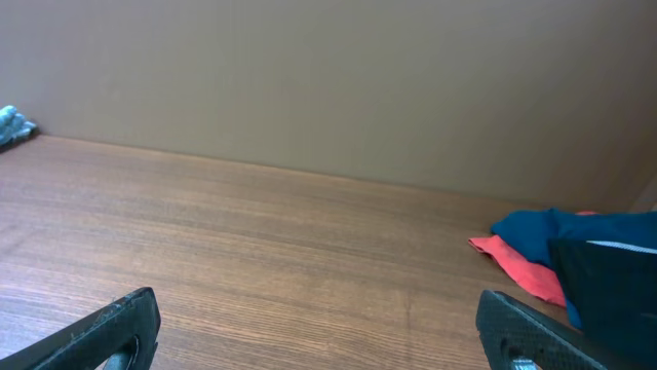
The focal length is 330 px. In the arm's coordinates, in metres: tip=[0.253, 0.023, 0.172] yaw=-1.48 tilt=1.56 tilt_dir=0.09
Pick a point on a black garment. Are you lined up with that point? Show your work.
Black garment: pixel (608, 275)
Where the gripper would land, going straight down: below the image
Error right in the image ≈ 0.316 m
Error up in the image ≈ 0.209 m
Image right, in the arm's axes = (cos(yaw), sin(yaw)) = (cos(-1.48), sin(-1.48)) = (0.091, -0.996)
Image up, in the arm's axes = (-sin(yaw), cos(yaw)) = (0.996, 0.091)
Move = error right × image right + error up × image up = 0.316 × (0.091, -0.996) + 0.209 × (0.996, 0.091) = (0.237, -0.296) m
Target = tip + move = (0.253, 0.023) + (0.237, -0.296) = (0.490, -0.273) m
Length of the move = √(0.237² + (-0.296)²) = 0.379 m
Lined up (within 0.02 m)? 0.379 ≥ 0.02, so no
